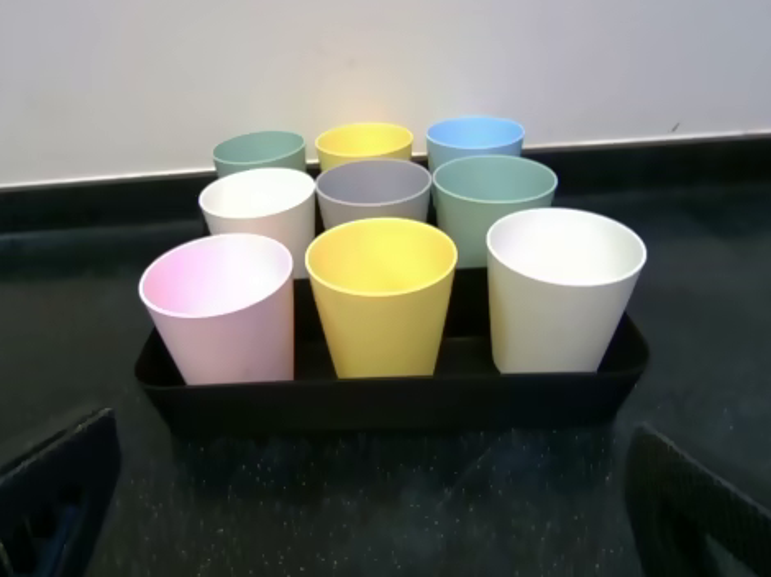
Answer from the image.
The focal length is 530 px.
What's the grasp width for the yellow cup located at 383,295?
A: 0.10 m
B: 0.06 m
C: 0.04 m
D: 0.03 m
B
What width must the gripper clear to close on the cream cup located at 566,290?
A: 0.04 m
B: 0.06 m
B
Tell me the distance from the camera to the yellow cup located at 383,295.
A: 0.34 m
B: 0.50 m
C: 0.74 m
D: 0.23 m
D
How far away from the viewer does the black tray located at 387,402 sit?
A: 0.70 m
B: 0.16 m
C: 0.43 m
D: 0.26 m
D
